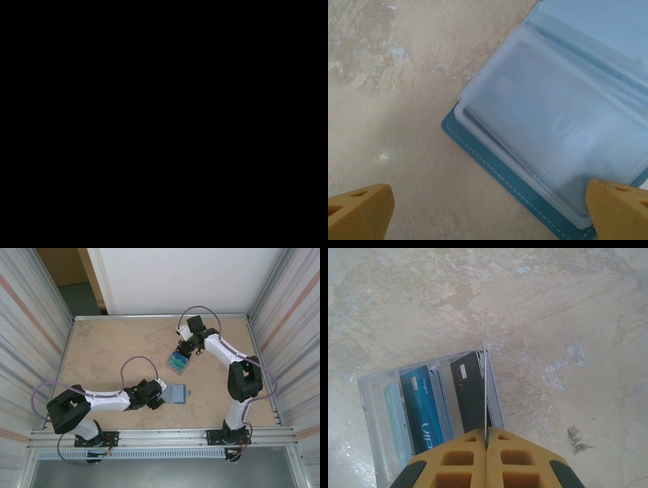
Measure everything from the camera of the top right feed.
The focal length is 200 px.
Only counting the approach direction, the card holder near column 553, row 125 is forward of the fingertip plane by 29 millimeters.
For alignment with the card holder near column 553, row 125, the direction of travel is right.
